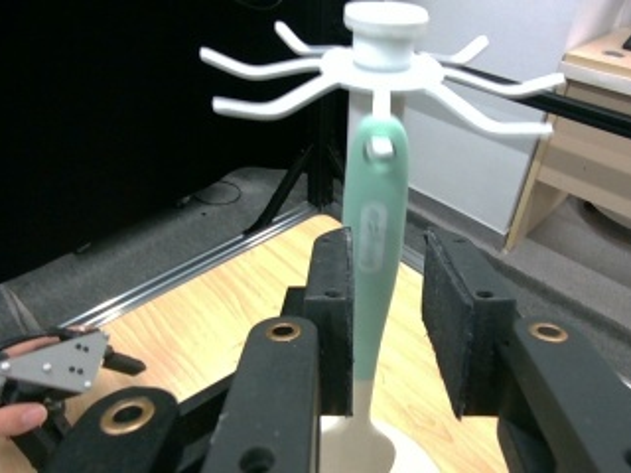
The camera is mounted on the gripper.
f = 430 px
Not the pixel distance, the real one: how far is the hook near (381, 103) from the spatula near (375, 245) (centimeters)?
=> Close to 3.9 centimeters.
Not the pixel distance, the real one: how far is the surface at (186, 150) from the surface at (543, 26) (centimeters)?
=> Close to 126.8 centimeters.
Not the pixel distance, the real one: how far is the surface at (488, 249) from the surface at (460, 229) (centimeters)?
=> Close to 14.0 centimeters.
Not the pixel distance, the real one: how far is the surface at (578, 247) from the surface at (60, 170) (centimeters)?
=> Close to 182.7 centimeters.
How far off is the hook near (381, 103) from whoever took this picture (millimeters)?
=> Its depth is about 116 millimeters.
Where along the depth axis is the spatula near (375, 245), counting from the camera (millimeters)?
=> The spatula near (375, 245) sits about 111 millimeters away.
